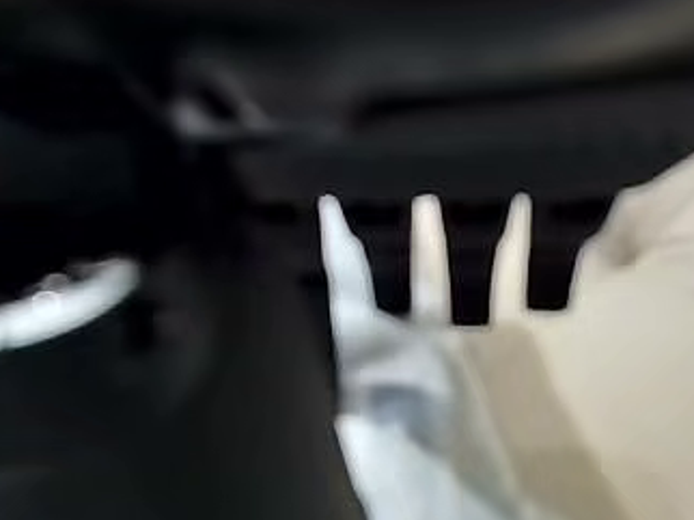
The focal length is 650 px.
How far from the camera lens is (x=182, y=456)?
63 mm

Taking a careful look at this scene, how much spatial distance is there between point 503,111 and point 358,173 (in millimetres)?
17

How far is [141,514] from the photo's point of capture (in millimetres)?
64

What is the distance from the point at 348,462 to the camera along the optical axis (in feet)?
0.304

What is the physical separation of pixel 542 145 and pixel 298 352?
37 millimetres

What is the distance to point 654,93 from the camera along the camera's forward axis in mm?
57

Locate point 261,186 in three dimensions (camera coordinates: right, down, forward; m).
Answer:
(-0.009, -0.008, 0.073)

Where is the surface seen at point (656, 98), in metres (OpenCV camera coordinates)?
(0.028, -0.015, 0.058)

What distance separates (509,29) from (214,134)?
0.095ft

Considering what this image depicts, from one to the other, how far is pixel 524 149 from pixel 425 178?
1.1 centimetres

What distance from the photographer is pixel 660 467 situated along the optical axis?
255mm

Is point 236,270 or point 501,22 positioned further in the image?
point 236,270

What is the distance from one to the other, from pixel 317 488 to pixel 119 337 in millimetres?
31

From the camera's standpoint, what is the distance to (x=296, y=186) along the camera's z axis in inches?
2.88

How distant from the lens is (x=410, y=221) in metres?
0.117

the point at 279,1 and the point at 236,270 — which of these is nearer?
the point at 279,1

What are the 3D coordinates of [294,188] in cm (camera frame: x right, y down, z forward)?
(-0.5, -0.8, 7.4)

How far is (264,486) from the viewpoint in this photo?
0.069m

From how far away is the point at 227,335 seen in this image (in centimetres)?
6.8

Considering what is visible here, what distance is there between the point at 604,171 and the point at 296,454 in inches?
1.82
